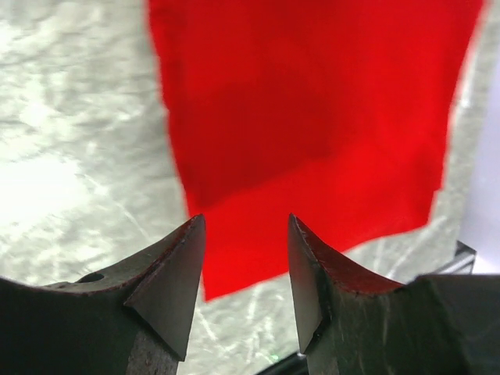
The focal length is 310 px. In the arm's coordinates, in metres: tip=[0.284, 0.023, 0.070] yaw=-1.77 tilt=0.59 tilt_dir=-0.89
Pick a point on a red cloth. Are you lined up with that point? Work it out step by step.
Red cloth: pixel (308, 105)
Going straight down, the gripper lands at: (215, 182)
Offset right in the image ≈ 0.063 m
Offset up in the image ≈ 0.043 m
Image right, in the arm's axes = (cos(yaw), sin(yaw)) = (cos(-1.77), sin(-1.77)) = (-0.198, -0.980)
Image up, in the arm's axes = (-sin(yaw), cos(yaw)) = (0.980, -0.198)
Move = offset right × image right + offset up × image up = 0.063 × (-0.198, -0.980) + 0.043 × (0.980, -0.198) = (0.030, -0.070) m
Target = tip + move = (0.284, 0.023) + (0.030, -0.070) = (0.314, -0.047) m
Distance to move = √(0.030² + (-0.070)²) = 0.076 m
Lined up (within 0.02 m)? 0.076 ≥ 0.02, so no
